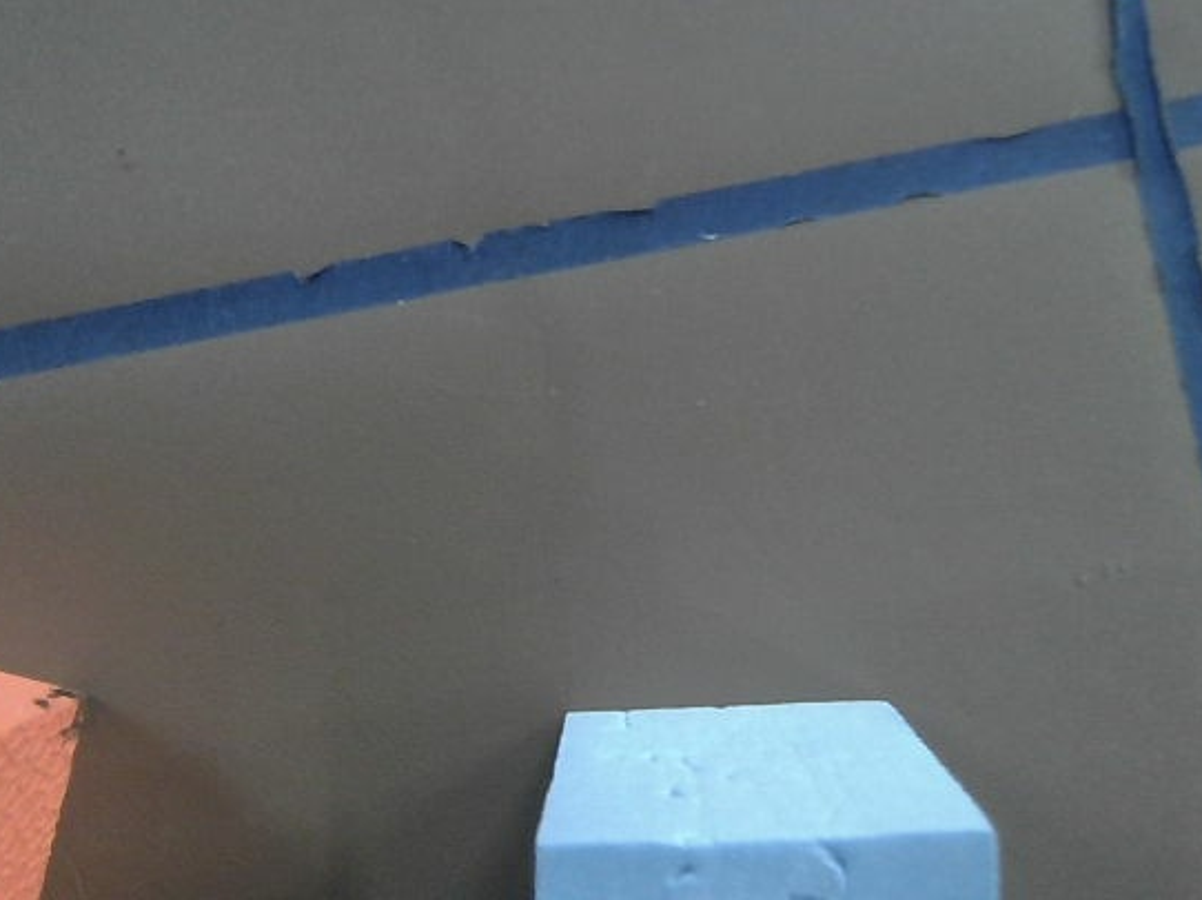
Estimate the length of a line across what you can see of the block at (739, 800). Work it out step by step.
Real size ≈ 6.1 cm
Opposite edges: (546, 800), (970, 800)
Apparent size = 970 - 546 = 424 px
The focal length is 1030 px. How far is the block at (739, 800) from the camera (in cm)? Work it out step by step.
Distance from the camera = focal length × real size / apparent size = 1030 × 6.1 / 424 = 14.8 cm
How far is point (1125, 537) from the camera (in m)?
0.20
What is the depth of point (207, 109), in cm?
20.1
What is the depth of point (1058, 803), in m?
0.20
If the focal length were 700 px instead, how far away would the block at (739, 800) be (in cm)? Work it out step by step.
Distance from the camera = focal length × real size / apparent size = 700 × 6.1 / 424 = 10.1 cm
